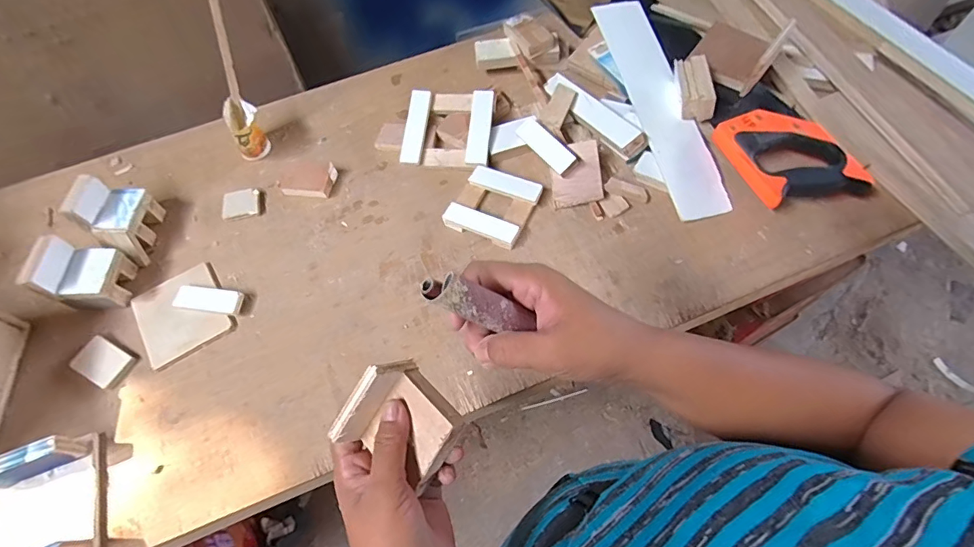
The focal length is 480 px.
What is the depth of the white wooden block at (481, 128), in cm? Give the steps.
Endpoints: (484, 90), (476, 165)
Physical span ≈ 9.9 cm
Span in the image = √((484 - 476)² + (165 - 90)²) = 75 px
Depth = focal length × physical span / span in the image = 480 × 9.9 / 75 = 63.4 cm
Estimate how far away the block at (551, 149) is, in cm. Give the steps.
Endpoints: (522, 121), (570, 168)
Physical span ≈ 8.3 cm
Span in the image = √((570 - 522)² + (168 - 121)²) = 67 px
Depth = focal length × physical span / span in the image = 480 × 8.3 / 67 = 59.5 cm
